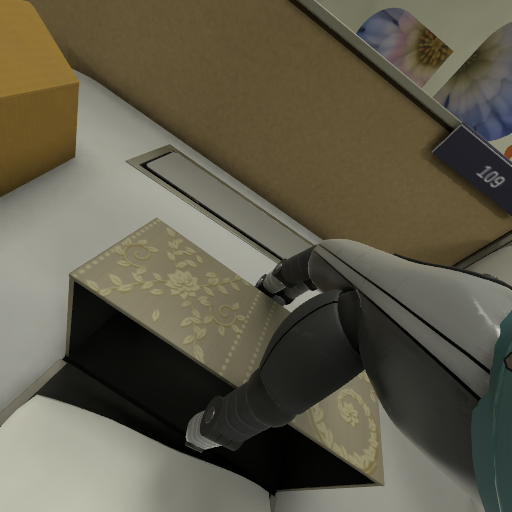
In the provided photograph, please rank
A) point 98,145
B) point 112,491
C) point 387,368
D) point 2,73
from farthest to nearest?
point 98,145 > point 2,73 > point 112,491 > point 387,368

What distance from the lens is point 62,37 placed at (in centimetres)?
45.8

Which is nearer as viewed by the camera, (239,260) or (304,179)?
(239,260)

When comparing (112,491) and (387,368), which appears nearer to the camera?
(387,368)

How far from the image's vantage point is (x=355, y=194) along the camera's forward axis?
0.474 metres

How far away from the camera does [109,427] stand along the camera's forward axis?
6.29 inches

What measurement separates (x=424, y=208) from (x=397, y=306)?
0.488 metres

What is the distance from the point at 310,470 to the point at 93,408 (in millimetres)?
164

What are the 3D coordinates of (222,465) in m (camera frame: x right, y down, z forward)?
(-0.026, 0.164, 0.193)

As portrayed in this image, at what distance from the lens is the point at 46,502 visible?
12.8 centimetres

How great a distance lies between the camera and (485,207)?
1.402 feet

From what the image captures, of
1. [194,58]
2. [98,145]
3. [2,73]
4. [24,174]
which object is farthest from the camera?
[194,58]

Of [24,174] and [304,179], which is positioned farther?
[304,179]

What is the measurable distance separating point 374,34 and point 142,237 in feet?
7.667

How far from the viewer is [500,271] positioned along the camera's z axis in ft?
1.387

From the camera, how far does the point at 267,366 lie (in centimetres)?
9.1

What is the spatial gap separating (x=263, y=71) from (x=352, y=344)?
46.5cm

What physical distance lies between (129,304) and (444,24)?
2.465 m

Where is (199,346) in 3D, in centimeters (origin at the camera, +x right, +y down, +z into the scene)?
(-3.0, 4.9, 13.3)

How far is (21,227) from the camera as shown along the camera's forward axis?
0.767 ft

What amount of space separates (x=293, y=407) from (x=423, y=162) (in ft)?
1.553

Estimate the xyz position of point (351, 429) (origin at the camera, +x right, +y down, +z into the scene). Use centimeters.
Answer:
(5.7, 10.4, 14.8)

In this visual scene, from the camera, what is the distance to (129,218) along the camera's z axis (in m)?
0.306
